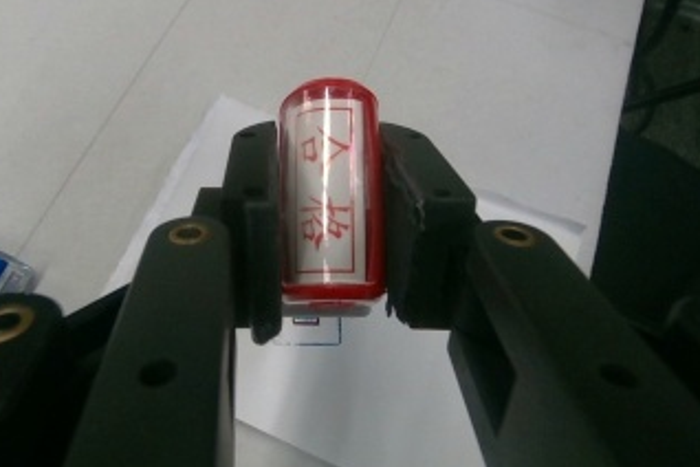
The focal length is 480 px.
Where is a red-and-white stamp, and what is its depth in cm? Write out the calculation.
Location: (331, 194)
Edges: (328, 78), (334, 300)
Size in pixels = √((334 − 328)² + (300 − 78)²) = 222 px
True size ≈ 4.9 cm
Distance from the camera = focal length × true size ÷ size in pixels = 480 × 4.9 ÷ 222 = 10.6 cm
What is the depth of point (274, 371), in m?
0.163
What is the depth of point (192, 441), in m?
0.046
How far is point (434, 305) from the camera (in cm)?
9.1
